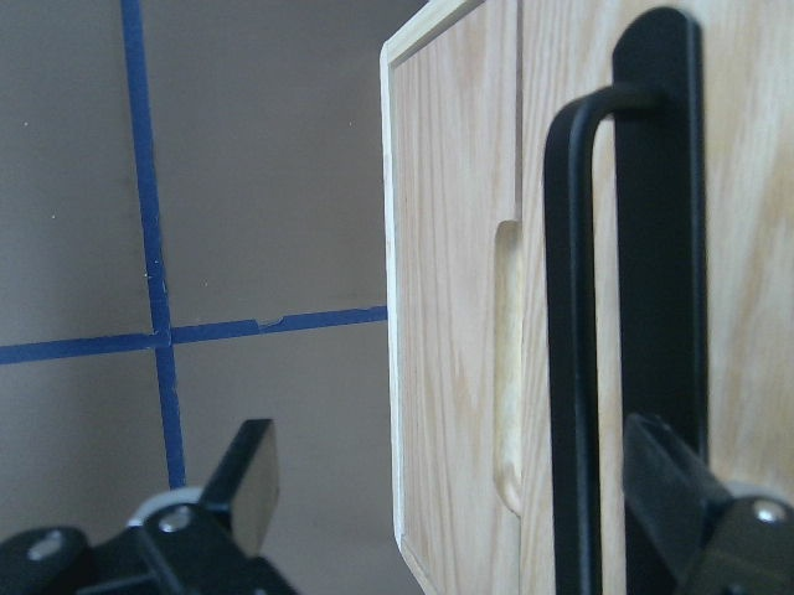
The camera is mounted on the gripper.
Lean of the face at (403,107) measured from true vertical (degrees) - 2 degrees
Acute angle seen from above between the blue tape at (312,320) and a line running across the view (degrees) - 3 degrees
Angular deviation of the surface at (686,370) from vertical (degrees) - 7 degrees
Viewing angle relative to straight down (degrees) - 20 degrees
